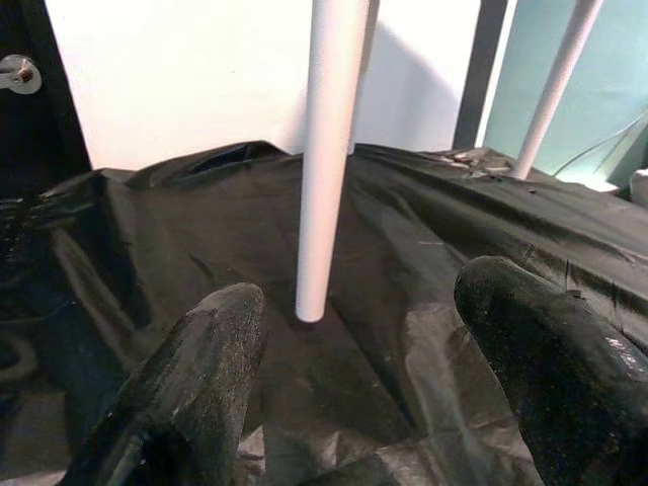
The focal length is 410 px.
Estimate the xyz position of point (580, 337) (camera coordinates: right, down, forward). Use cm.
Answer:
(4.0, 1.5, 6.5)

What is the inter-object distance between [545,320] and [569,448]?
0.066 ft

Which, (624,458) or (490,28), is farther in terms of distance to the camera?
(490,28)

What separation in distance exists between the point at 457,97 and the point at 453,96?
1.1 cm

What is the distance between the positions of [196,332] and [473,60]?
1048 millimetres

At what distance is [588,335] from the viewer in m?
0.065

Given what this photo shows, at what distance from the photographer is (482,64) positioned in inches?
37.98

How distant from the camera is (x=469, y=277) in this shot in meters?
0.099

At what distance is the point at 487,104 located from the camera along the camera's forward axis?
1019 millimetres

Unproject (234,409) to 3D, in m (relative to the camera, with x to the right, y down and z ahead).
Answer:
(-0.018, 0.032, 0.076)

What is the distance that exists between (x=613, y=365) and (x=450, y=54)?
1.009 m

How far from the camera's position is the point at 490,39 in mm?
941

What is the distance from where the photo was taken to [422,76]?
93.1 centimetres

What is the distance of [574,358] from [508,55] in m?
1.093

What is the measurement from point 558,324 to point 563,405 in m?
0.013

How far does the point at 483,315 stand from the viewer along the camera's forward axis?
0.091 metres

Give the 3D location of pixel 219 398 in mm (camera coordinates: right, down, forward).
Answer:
(-19, 27, 69)

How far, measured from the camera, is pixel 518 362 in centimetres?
7.7

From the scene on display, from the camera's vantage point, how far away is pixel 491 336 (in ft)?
0.289
